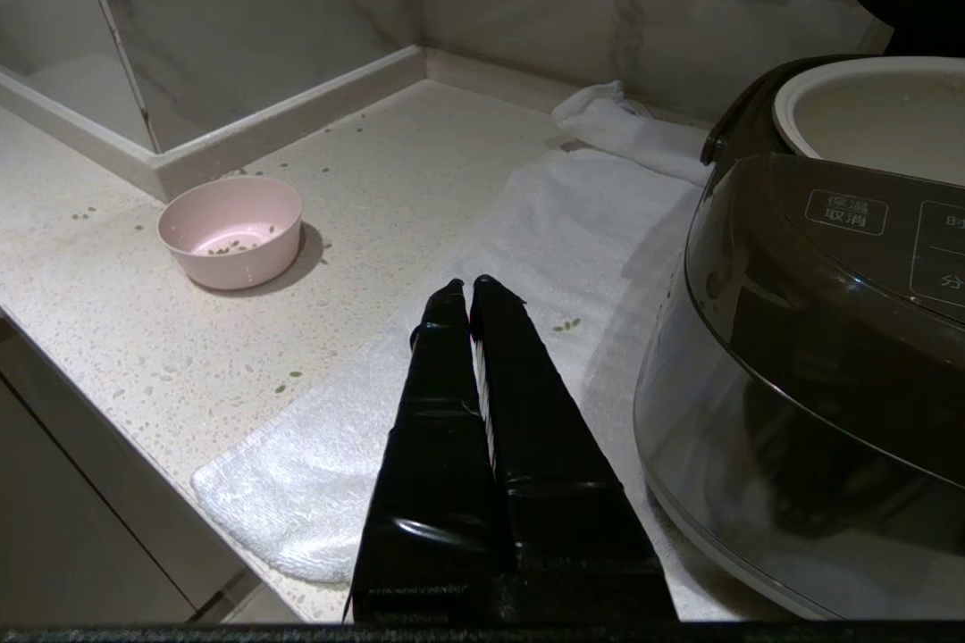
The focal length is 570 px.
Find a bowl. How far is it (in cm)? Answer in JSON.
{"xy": [230, 234], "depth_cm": 53.1}
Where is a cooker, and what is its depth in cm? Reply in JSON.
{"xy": [820, 357], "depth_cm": 17.5}
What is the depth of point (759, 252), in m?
0.19
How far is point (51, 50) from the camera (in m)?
0.58
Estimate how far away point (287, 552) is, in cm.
30.9
